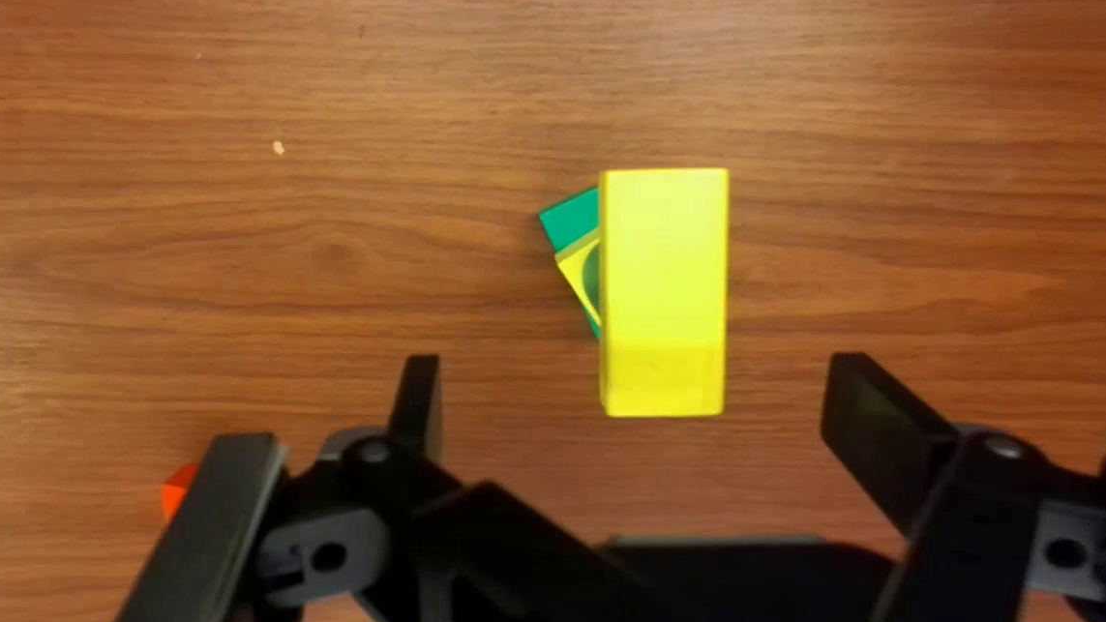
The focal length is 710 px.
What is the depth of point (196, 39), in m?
0.286
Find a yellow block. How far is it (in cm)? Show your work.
Pixel: (665, 290)
Edges: (663, 170), (663, 415)
Apparent size = 415 - 170 = 245 px
Actual size ≈ 6.2 cm
Depth = focal length · actual size / apparent size = 710 · 6.2 / 245 = 18.0 cm
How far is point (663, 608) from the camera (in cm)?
7.3
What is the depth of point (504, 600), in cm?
8.0
